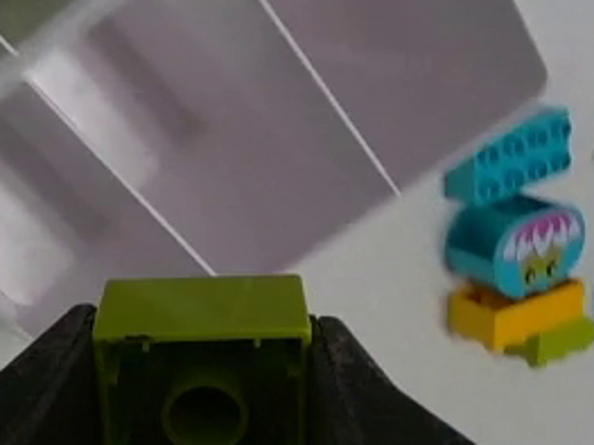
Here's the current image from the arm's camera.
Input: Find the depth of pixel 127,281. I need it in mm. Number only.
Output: 140
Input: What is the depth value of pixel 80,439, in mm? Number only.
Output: 114
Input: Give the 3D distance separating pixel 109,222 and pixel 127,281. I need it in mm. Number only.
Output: 184
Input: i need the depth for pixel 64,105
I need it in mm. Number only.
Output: 301
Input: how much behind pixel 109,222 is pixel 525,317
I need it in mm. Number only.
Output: 114
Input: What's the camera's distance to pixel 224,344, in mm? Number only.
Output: 132
